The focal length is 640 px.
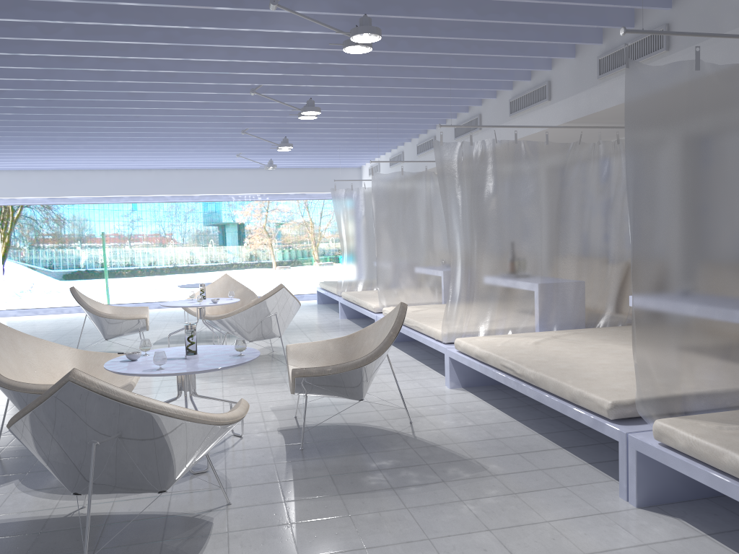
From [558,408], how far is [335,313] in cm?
676

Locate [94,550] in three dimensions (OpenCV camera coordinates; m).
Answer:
(-1.06, 1.05, 2.46)

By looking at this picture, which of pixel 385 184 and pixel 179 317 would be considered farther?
pixel 179 317

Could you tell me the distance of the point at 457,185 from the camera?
4.78m

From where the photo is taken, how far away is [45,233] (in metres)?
12.4

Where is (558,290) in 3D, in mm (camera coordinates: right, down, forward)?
(1504, 106, 5102)

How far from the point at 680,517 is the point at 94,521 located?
95.3 inches

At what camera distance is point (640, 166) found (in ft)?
8.63

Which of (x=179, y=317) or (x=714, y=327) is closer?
(x=714, y=327)

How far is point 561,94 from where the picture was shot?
16.5 ft

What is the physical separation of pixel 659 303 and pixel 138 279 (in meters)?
11.7

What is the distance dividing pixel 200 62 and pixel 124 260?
28.9 ft

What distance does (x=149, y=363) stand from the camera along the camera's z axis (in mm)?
3396

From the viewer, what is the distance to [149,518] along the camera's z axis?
2726 millimetres

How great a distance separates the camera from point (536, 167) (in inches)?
193

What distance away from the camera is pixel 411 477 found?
3083 millimetres

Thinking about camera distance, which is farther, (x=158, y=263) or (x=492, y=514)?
(x=158, y=263)

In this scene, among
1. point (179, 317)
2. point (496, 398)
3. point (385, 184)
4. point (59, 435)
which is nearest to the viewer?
point (59, 435)

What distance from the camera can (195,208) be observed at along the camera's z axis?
13.0 m

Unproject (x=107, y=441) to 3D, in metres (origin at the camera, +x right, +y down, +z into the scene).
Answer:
(-0.93, 0.59, 2.27)

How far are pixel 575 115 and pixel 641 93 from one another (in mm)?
2301

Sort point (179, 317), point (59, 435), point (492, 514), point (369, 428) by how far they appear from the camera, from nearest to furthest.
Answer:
point (59, 435), point (492, 514), point (369, 428), point (179, 317)

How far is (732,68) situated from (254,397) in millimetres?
3611
